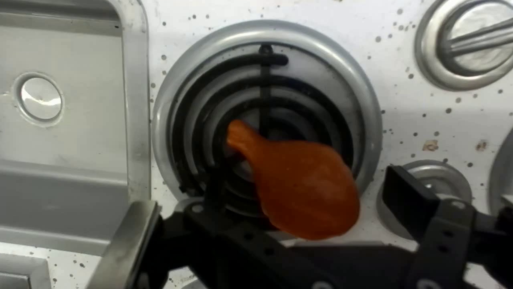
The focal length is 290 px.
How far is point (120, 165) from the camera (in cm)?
26.3
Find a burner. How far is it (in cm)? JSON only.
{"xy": [264, 82], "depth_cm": 15.0}
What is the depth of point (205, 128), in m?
0.16
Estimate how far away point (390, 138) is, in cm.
15.4
